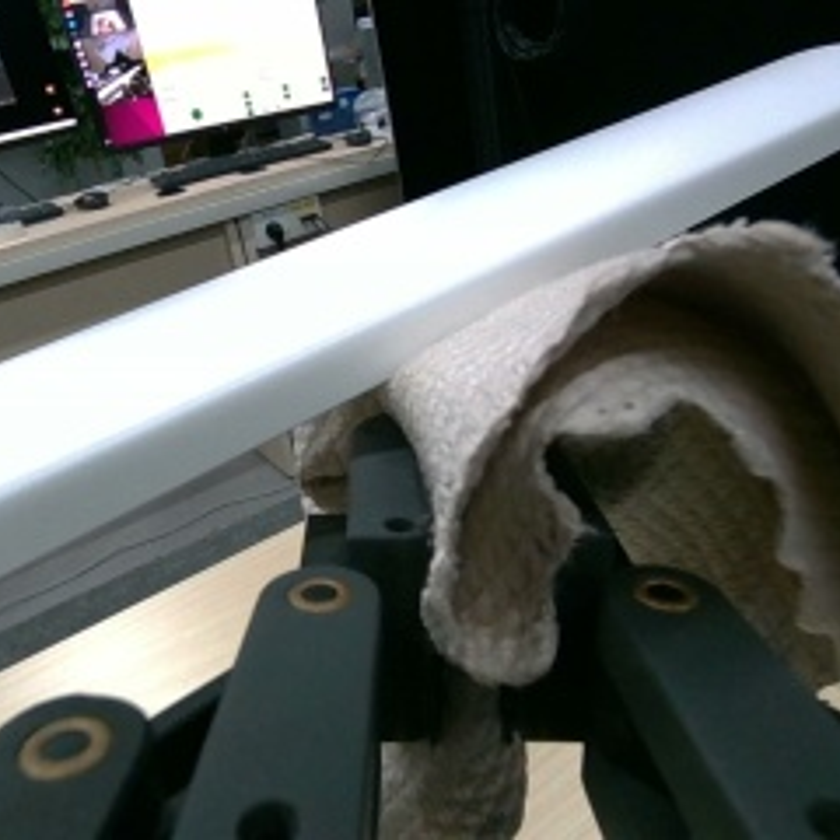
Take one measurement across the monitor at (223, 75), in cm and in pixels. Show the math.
Actual size ~ 61.6 cm
Edge pixels: (78, 75), (330, 75)
Size in the image = 330 - 78 = 252 px
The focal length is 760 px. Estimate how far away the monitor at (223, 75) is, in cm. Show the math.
Distance from the camera = focal length * actual size / size in the image = 760 * 61.6 / 252 = 185.8 cm
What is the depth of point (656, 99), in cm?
123.5
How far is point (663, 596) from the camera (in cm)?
7.3
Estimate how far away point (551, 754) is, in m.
0.384
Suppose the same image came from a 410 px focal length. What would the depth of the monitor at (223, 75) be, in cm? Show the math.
Distance from the camera = focal length * actual size / size in the image = 410 * 61.6 / 252 = 100.2 cm
